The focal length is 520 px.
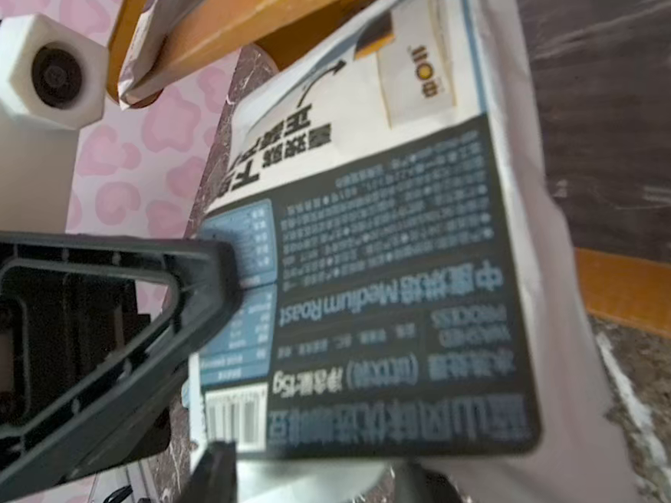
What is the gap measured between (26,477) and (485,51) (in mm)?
129

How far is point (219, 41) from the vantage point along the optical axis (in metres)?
0.149

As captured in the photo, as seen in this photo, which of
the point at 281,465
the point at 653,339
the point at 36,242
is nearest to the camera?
the point at 281,465

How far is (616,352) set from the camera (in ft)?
0.650

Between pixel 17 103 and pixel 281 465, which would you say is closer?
pixel 281 465

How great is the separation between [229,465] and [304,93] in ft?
0.241

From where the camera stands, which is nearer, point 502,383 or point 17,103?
point 502,383

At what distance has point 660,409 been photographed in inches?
7.22

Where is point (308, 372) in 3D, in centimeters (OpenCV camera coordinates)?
(-0.6, 2.1, 10.4)

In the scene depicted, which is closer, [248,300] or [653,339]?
[248,300]

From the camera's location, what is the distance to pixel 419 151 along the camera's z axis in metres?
0.094

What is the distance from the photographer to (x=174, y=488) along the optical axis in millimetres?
507

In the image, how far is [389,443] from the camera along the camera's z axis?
3.62 inches

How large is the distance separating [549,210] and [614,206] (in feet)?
0.471

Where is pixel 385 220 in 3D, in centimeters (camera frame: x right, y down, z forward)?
(0.9, -0.6, 9.7)

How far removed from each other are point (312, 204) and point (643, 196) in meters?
0.149

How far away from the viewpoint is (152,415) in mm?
134

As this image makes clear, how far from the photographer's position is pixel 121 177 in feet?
2.236

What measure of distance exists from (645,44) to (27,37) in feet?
0.747

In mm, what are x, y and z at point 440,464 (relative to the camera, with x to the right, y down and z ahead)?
(16, 30, 86)

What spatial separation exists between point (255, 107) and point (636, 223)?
149 mm

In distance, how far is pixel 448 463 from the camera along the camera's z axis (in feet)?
0.280

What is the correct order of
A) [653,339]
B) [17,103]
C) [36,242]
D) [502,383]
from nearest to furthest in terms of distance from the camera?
[502,383]
[36,242]
[17,103]
[653,339]
